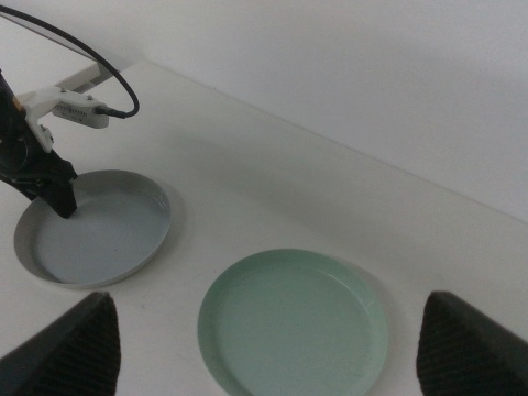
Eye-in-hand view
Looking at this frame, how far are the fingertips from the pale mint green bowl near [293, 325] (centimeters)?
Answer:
41.0
